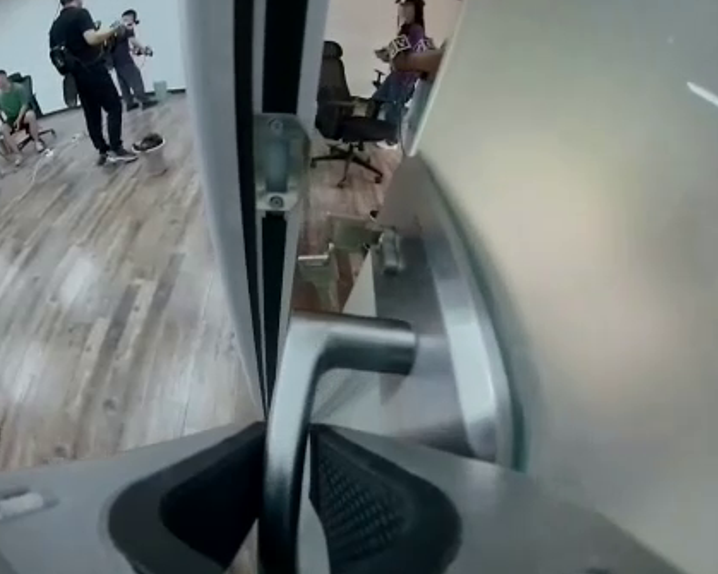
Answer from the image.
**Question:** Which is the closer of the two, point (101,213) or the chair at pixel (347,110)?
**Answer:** It looks like point (101,213) is nearer.

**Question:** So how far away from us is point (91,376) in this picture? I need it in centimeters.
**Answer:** I'd estimate 69.2 centimetres.

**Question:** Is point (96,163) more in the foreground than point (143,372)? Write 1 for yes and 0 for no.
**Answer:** 0

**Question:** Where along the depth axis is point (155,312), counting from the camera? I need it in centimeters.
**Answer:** Approximately 97.2 centimetres.

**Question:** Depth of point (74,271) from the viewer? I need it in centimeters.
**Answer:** 90.7 centimetres, roughly.

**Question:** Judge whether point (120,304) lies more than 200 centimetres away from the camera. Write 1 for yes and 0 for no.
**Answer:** 0

